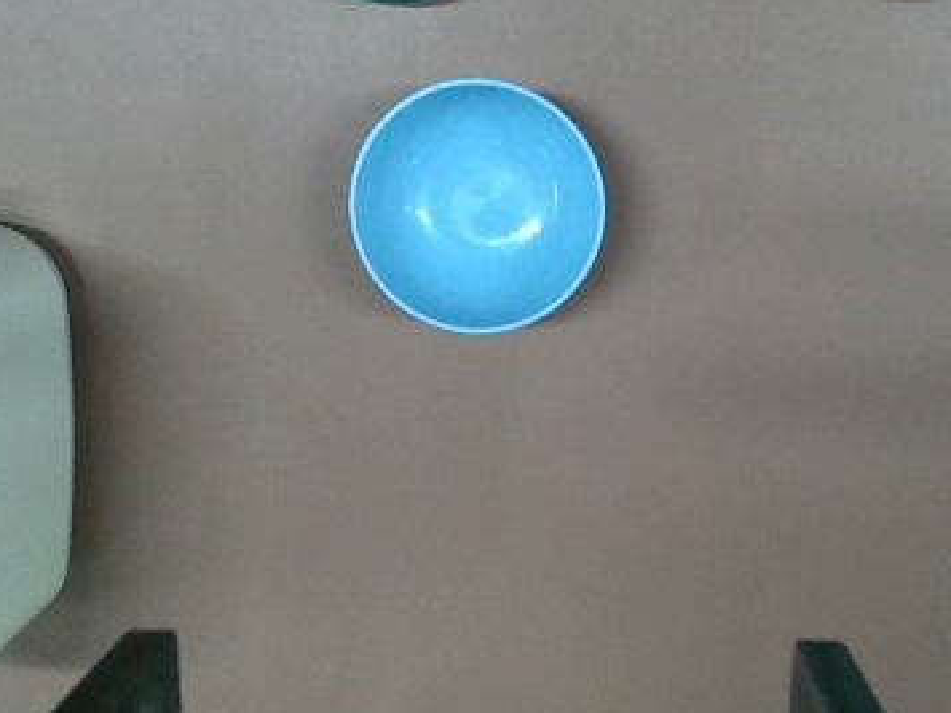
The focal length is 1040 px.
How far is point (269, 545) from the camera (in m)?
0.65
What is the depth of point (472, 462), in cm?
63.3
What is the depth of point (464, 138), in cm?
57.8
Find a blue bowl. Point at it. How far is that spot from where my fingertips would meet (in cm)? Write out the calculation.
Where the fingertips would meet: at (487, 696), depth ~ 16.4 cm
Blue bowl: at (475, 199), depth ~ 59.3 cm
Forward = object depth - fingertip depth = 59.3 - 16.4 = 42.9 cm
Right of the fingertips ~ -3.3 cm
Down from the fingertips ~ -12.1 cm
Distance = sqrt(forward**2 + right**2 + down**2) = sqrt(42.9**2 + (-3.3)**2 + (-12.1)**2) = 44.7 cm
